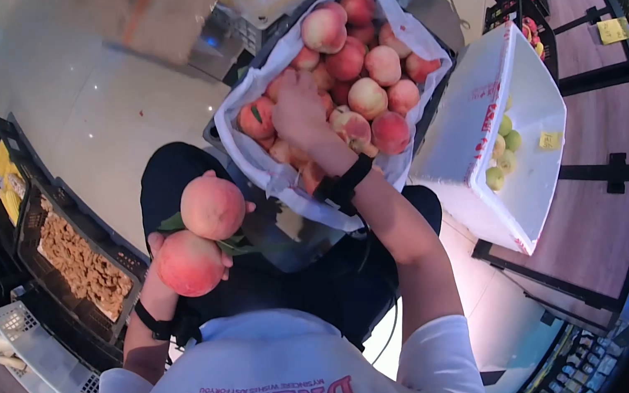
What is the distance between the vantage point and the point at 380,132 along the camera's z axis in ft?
1.473

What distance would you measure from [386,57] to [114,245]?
855mm

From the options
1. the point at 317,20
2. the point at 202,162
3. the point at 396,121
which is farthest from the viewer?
the point at 202,162

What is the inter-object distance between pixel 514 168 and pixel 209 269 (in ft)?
3.390

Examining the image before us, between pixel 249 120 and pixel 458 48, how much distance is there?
0.906 m

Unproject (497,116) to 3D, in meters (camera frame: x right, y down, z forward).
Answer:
(0.446, -0.169, 0.477)

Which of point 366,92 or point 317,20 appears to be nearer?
point 317,20

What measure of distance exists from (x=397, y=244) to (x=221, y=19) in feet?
2.293

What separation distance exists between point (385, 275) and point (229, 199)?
0.345 m

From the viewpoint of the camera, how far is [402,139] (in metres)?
0.440

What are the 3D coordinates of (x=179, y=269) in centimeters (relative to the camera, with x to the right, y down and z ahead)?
(-13.5, 8.0, 22.9)

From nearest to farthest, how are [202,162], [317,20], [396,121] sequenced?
[317,20] → [396,121] → [202,162]

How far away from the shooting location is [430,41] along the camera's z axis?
0.430 metres

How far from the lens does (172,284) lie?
231 mm

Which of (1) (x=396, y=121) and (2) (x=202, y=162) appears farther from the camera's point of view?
(2) (x=202, y=162)

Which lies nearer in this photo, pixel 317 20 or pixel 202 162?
pixel 317 20

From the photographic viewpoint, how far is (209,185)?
10.22 inches

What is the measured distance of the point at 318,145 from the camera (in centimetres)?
31.8

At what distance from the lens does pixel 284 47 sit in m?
0.369

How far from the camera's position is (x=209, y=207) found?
0.249m

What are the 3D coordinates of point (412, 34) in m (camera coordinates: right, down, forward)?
(0.207, -0.312, 0.409)

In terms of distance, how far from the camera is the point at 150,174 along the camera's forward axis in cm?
42.8

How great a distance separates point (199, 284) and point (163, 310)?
131 mm
